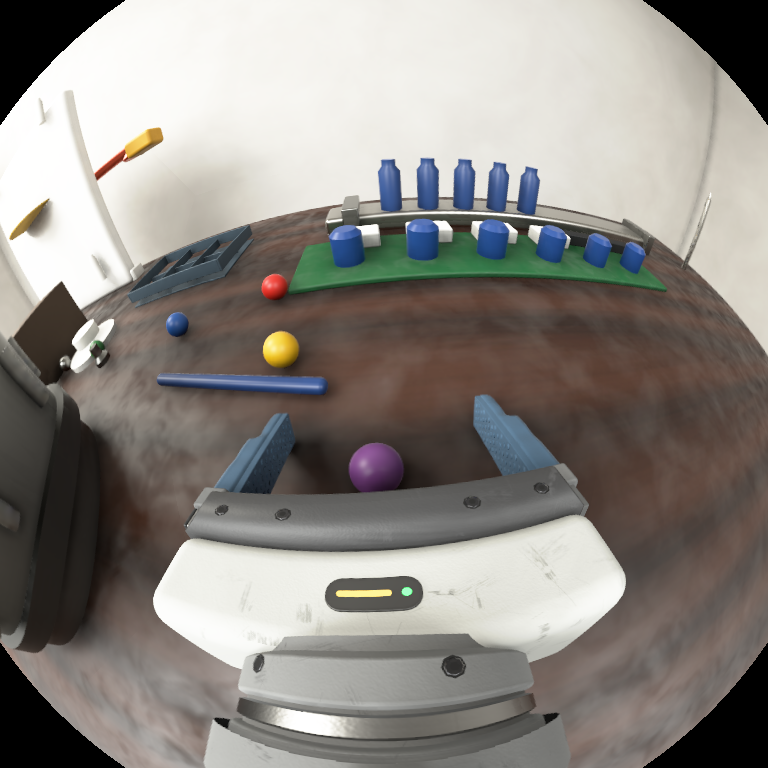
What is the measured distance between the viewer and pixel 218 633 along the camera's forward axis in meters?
0.033

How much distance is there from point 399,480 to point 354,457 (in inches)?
0.98

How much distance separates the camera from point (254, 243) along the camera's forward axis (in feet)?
1.330

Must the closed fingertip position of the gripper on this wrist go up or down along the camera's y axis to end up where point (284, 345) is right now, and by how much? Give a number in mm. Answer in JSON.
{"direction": "up", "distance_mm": 49}

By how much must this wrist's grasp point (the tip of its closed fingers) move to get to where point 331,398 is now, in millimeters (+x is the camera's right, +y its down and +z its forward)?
(-34, -11, 23)

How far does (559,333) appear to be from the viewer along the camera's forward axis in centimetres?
21.1

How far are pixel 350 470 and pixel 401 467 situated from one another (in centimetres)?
2.5

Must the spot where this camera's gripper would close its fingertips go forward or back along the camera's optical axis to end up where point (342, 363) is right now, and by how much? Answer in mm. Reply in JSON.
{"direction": "forward", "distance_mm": 43}

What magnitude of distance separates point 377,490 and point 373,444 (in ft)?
0.076

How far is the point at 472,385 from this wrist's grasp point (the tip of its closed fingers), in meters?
0.068

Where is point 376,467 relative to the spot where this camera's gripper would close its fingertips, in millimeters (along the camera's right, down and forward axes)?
(-2, 18, -37)

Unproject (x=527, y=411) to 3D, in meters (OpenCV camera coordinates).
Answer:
(0.095, 0.018, 0.167)

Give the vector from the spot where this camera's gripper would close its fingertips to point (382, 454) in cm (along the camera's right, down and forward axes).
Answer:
(0.0, 1.2, -3.2)

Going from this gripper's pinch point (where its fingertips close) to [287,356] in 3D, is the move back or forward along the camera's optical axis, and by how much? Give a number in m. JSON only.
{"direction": "forward", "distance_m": 0.030}

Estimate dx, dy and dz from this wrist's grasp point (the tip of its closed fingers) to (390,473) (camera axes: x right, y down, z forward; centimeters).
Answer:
(0.4, 2.1, -3.6)

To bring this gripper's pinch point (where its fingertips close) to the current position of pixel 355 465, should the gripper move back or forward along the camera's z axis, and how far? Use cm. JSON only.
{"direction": "back", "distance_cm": 3.2}

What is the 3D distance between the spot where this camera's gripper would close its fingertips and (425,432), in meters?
0.027

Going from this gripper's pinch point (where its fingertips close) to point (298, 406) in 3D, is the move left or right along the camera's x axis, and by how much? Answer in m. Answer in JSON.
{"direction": "left", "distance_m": 0.057}

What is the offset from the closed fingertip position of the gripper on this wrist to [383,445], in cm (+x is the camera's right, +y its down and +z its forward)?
(0.1, 0.9, -2.6)

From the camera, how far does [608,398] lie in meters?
0.165
